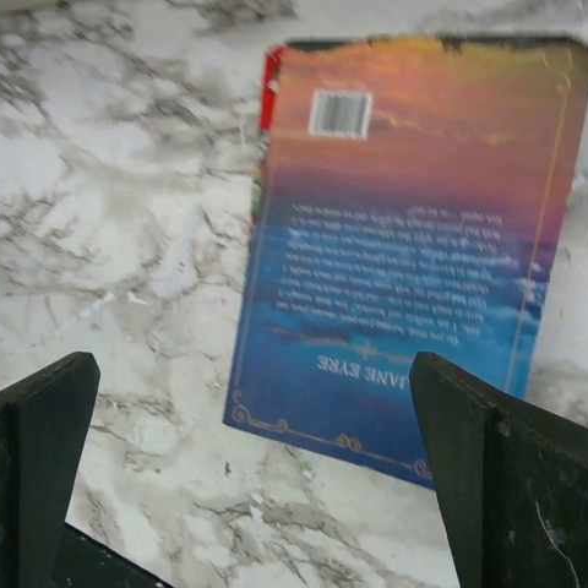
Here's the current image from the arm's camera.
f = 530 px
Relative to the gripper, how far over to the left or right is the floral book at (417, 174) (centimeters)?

8 to the right

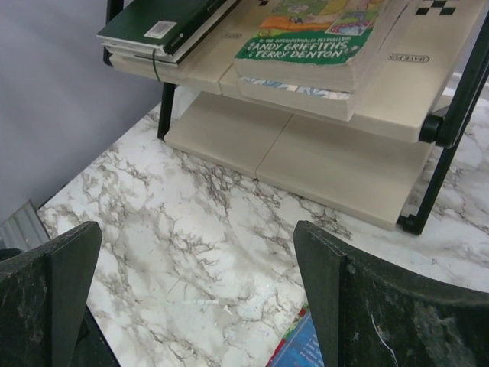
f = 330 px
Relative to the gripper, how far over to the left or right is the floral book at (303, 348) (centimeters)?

12 to the right

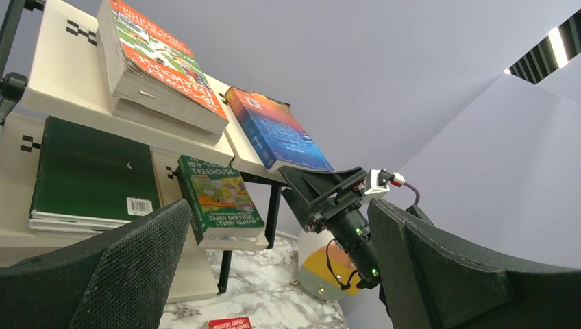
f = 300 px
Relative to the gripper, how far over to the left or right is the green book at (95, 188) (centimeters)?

26 to the left

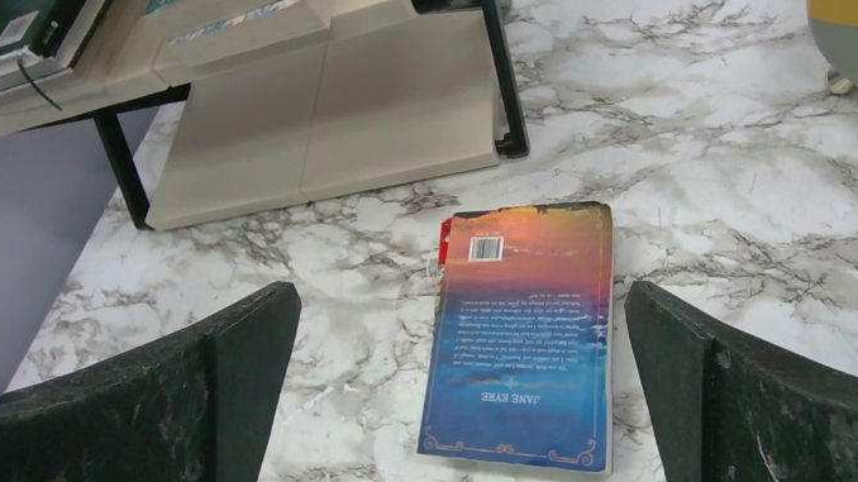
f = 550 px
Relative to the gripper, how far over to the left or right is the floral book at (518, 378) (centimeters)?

3 to the right

